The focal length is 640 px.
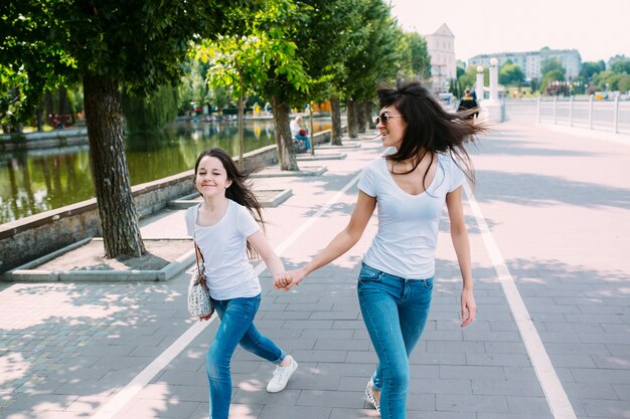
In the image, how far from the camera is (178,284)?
23.4ft

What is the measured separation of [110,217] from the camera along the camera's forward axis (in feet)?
26.6

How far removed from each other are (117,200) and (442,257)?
4094 millimetres

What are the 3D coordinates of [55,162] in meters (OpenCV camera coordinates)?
(-13.22, -2.41, 32.88)

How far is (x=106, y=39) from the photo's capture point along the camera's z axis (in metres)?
6.98

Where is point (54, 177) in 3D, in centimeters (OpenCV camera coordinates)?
(-1038, -128, 2570)

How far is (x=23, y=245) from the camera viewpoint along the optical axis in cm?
823

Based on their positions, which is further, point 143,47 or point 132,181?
point 132,181

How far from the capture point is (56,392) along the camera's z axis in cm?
446

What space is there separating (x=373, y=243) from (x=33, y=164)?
3227cm

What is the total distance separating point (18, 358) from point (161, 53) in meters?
3.71

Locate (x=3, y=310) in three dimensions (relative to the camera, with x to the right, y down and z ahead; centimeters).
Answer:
(-316, 103, 654)

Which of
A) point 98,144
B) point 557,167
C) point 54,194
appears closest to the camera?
point 98,144

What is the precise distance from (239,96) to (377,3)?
57.0 feet

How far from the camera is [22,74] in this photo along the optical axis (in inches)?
360

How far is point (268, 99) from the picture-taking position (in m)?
17.6

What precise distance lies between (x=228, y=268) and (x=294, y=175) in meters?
13.5

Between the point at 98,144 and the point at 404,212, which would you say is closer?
the point at 404,212

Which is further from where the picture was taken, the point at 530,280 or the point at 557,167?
the point at 557,167

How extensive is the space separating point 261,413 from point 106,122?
16.9 feet

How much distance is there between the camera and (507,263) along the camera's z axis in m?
7.33

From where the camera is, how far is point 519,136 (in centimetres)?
2945

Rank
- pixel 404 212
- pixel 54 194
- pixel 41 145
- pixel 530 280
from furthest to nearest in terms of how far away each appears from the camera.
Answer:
pixel 41 145, pixel 54 194, pixel 530 280, pixel 404 212
